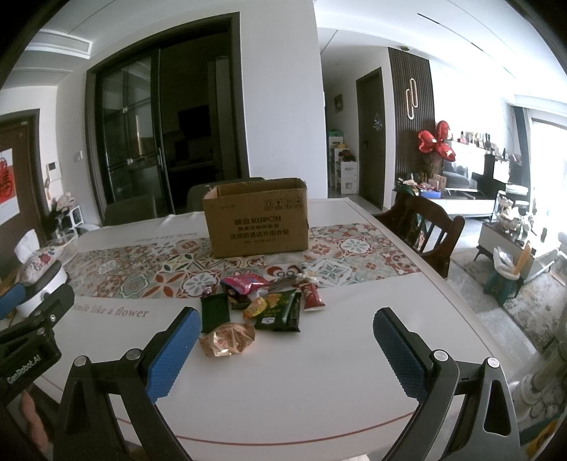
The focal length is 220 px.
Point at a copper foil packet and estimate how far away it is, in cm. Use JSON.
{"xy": [229, 338], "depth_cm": 26.5}
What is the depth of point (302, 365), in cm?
25.3
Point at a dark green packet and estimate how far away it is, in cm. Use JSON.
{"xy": [274, 316], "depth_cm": 31.2}
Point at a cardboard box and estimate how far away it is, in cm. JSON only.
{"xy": [260, 216], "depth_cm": 47.6}
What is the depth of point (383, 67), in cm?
192.5
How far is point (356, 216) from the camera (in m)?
0.713
